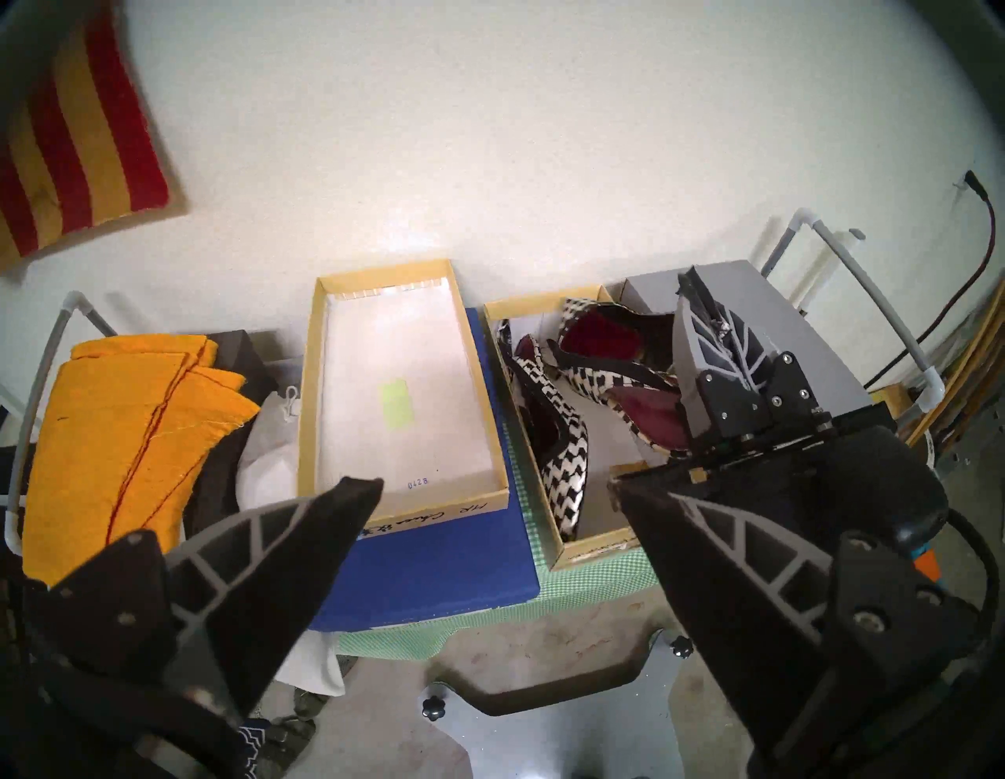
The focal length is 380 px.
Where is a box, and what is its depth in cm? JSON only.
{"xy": [395, 399], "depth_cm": 34.9}
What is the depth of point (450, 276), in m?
0.423
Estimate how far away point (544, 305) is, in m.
0.444
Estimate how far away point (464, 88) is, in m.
0.292
